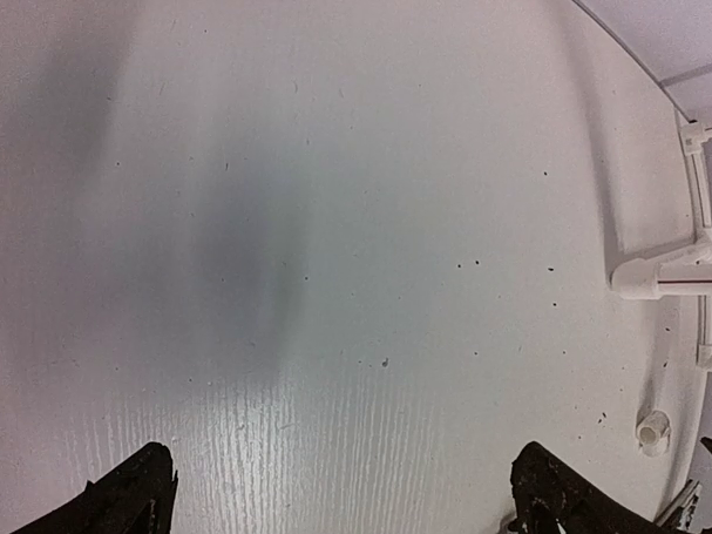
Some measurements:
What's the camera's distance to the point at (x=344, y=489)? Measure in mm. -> 189 mm
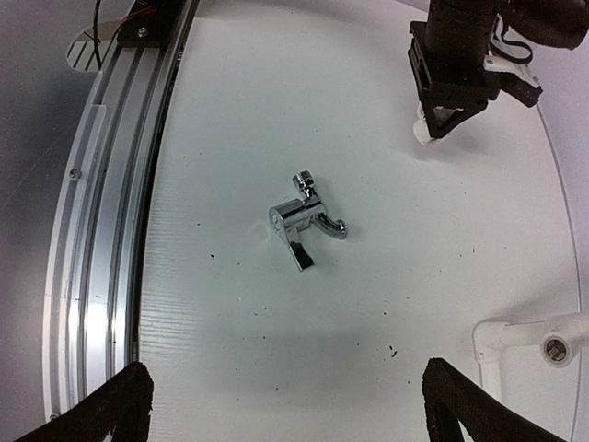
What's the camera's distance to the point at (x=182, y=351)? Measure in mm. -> 264 mm
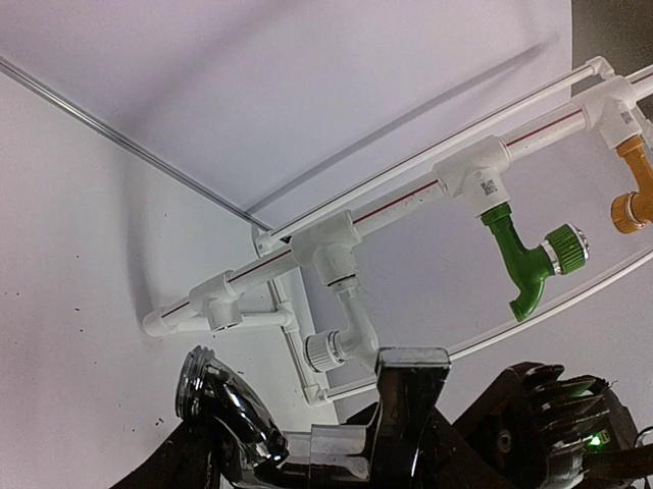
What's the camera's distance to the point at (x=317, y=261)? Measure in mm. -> 313 mm
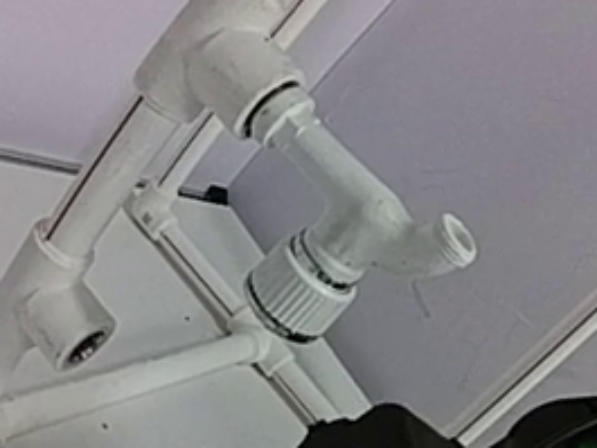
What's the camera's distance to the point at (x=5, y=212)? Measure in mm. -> 647 mm
